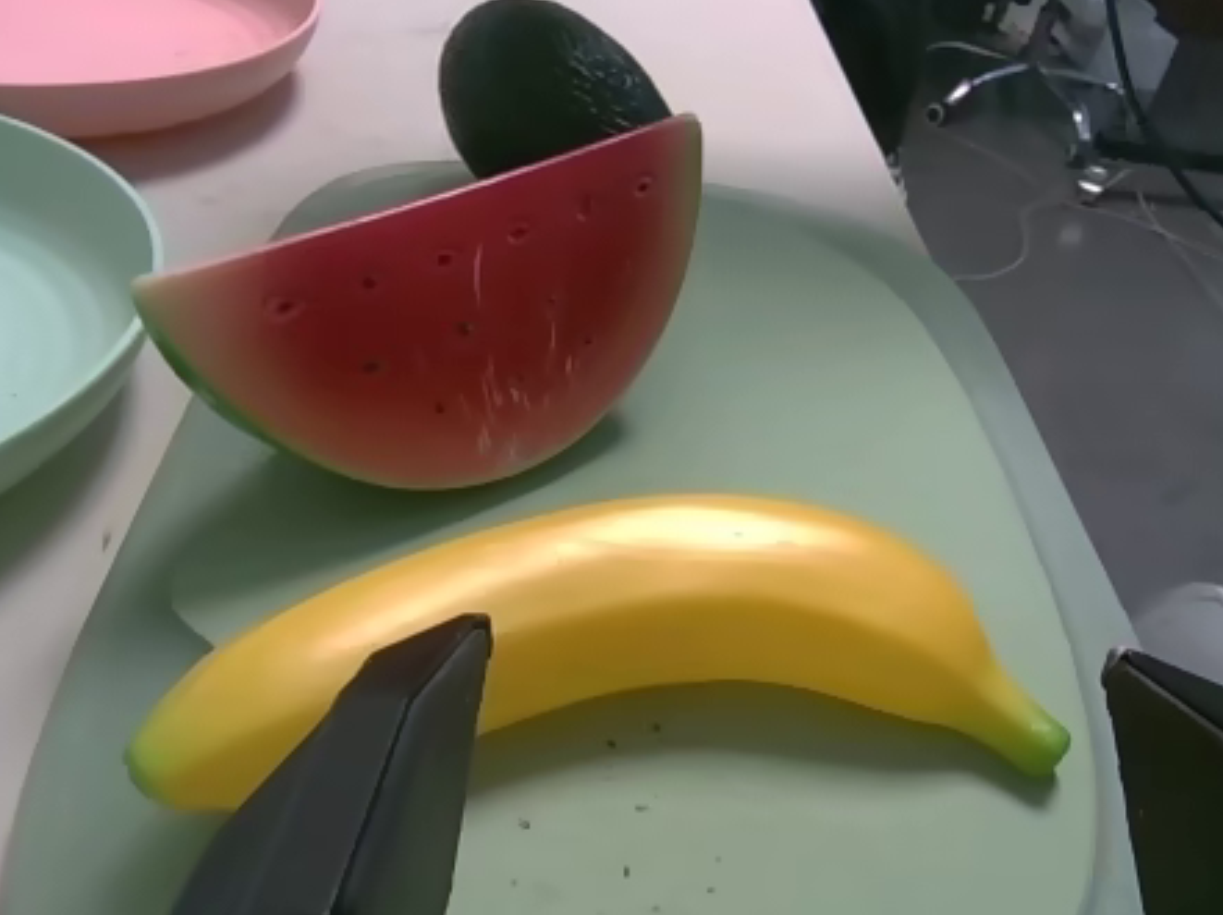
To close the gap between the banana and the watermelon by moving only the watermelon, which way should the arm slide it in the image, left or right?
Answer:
right
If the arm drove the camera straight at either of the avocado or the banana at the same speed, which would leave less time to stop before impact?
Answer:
the banana
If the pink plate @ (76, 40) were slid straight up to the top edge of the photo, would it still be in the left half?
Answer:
yes
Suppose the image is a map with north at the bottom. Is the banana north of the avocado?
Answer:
yes
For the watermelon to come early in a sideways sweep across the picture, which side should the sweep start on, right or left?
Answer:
left
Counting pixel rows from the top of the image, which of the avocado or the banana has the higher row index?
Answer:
the banana
